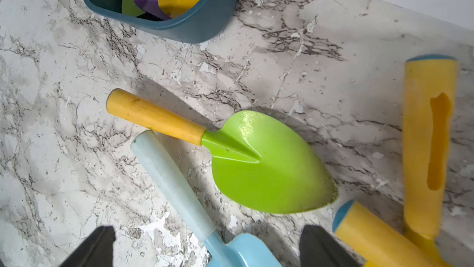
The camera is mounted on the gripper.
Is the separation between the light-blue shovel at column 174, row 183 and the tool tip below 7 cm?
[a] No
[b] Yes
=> a
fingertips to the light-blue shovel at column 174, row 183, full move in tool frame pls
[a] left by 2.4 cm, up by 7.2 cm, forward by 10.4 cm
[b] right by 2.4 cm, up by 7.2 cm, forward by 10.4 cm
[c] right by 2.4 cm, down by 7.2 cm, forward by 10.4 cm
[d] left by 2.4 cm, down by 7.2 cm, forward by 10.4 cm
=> d
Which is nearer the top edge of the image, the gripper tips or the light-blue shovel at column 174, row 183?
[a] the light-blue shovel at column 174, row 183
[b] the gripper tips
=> a
